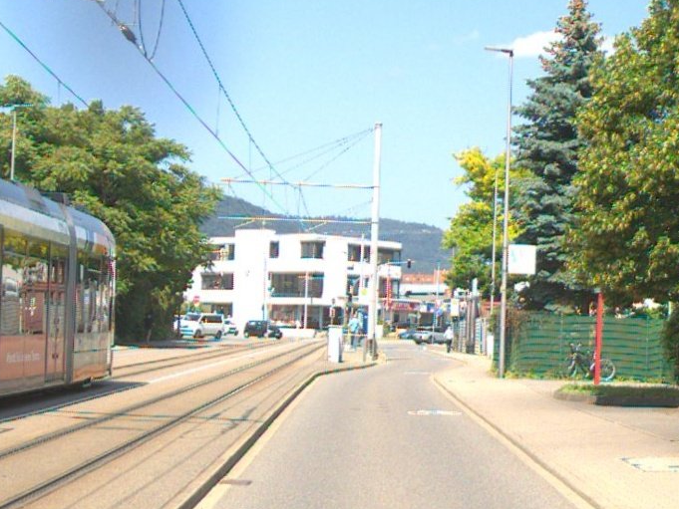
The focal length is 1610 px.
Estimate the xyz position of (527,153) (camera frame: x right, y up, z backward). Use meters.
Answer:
(6.57, 3.35, -56.12)

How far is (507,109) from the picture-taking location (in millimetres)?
46879

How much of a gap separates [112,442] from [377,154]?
54.8 metres

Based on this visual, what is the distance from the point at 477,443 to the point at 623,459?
11.5 ft

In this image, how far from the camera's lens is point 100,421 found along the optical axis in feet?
71.2

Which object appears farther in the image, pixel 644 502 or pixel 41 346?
pixel 41 346

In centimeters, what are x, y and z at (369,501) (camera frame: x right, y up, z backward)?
(26, -210, -1430)

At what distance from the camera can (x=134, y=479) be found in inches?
570

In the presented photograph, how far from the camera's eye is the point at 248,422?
23.1m

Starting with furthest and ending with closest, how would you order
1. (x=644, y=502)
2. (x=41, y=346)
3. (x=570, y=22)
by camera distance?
(x=570, y=22), (x=41, y=346), (x=644, y=502)

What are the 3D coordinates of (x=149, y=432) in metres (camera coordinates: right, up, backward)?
(-2.39, -2.14, -20.25)

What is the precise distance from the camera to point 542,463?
18.4m

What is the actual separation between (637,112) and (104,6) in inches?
592

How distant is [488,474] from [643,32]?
673 inches

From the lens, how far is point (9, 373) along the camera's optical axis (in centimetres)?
2353

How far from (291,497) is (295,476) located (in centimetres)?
216

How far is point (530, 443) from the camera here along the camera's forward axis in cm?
2066

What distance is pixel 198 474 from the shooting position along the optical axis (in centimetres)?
1534

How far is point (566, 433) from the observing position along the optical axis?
22.7 metres

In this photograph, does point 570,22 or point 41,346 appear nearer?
point 41,346

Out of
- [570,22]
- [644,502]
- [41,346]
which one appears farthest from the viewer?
[570,22]

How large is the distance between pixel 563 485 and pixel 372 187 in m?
56.9
